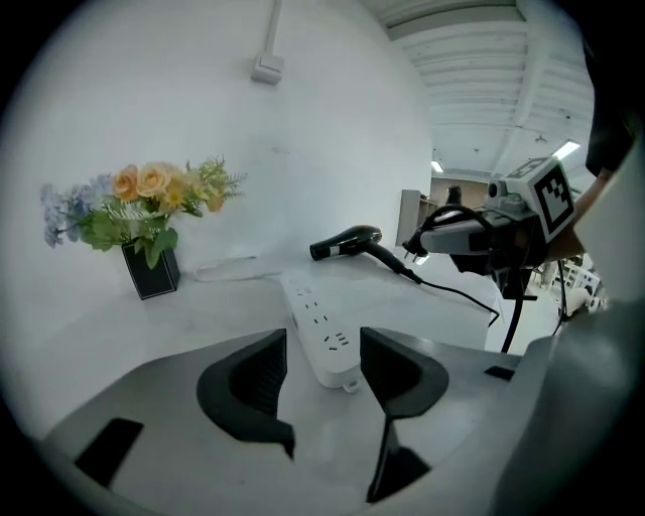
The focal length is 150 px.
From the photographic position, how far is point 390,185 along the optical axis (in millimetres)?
897

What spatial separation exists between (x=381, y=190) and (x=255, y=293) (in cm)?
86.9

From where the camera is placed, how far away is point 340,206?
645 millimetres

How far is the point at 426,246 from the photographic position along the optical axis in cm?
15.4

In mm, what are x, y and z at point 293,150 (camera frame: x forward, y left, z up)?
(437, 97, 349)

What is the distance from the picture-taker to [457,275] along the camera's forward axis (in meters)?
0.361

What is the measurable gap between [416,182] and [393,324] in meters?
1.501

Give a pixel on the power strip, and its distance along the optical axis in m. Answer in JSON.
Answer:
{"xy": [314, 320], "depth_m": 0.178}

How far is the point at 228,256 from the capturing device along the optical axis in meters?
0.402

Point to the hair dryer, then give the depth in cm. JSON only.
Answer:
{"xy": [347, 242], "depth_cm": 44.6}

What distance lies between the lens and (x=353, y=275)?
365mm

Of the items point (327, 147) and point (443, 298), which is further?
point (327, 147)

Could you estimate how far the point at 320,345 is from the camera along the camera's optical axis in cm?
14.4

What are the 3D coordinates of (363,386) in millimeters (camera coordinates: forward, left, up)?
(128, -42, -136)

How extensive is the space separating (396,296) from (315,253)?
23.8cm

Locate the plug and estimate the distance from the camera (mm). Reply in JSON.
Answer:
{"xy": [411, 248], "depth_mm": 173}

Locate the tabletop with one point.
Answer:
(151, 332)

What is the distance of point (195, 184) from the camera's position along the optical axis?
0.164m

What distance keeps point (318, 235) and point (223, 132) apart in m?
0.469

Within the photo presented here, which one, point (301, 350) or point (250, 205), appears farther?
point (250, 205)

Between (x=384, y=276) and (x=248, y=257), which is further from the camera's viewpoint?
(x=248, y=257)
